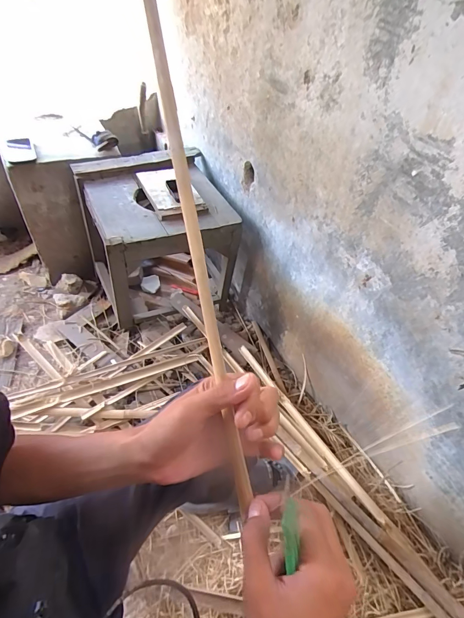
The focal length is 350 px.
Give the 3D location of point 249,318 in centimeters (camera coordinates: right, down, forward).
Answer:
(7.1, 3.8, 138.2)

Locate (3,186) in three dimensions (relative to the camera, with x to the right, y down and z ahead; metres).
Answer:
(-0.888, -0.478, 1.344)

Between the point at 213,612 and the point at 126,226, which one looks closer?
the point at 213,612

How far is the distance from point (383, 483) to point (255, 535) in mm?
804

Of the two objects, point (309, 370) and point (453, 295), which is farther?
point (309, 370)

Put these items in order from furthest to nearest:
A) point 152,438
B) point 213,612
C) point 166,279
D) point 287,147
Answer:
point 166,279
point 287,147
point 213,612
point 152,438

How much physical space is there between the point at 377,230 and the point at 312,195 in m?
0.21

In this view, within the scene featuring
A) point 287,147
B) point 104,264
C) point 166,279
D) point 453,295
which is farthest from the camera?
point 166,279

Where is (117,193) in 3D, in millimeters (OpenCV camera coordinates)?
(-362, -367, 1097)

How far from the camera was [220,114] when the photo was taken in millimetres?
1110

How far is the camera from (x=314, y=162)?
817 millimetres

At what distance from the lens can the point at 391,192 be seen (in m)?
0.68

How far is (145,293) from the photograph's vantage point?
140.6cm

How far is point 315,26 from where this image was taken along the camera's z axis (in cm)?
73.5

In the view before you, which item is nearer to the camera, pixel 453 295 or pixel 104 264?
pixel 453 295

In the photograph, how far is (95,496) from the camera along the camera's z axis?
19.38 inches

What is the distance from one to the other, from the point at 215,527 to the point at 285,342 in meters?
0.60

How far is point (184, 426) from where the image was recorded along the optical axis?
0.29 m

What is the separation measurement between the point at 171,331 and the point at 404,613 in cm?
94.3

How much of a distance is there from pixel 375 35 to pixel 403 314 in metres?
0.52

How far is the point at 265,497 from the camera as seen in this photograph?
0.31 m

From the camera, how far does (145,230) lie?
1009 millimetres

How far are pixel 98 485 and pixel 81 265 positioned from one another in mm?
1170
